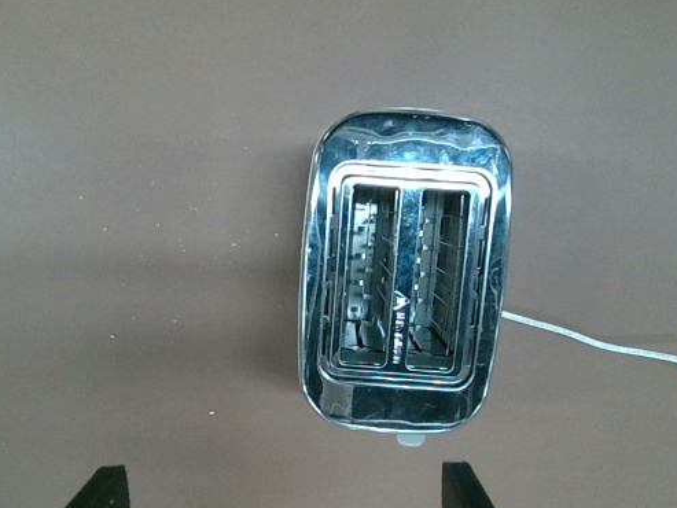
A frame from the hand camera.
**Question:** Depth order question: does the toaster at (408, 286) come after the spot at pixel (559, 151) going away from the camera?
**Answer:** no

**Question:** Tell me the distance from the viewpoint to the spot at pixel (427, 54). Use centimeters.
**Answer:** 56.2 cm

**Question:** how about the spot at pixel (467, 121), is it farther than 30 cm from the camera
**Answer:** yes

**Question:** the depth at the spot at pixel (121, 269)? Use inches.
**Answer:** 23.0 in

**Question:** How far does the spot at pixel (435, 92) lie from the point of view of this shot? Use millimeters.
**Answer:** 566 mm

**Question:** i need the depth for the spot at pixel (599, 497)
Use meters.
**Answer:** 0.609 m

